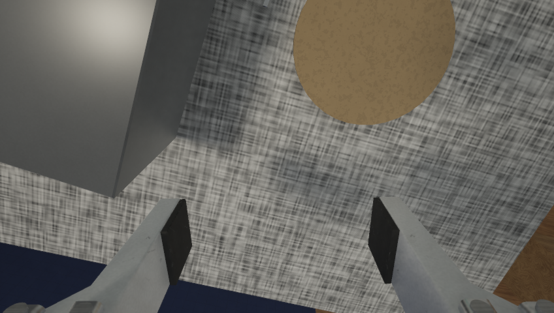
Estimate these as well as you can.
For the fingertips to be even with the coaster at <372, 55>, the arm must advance 87 millimetres.
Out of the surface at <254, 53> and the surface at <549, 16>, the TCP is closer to the surface at <254, 53>.
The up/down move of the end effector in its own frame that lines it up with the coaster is 61 millimetres up.
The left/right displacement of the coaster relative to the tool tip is 56 millimetres to the right.
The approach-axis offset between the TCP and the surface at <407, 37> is 87 millimetres.
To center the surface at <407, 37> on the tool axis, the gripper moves 76 millimetres to the right and 71 millimetres up.
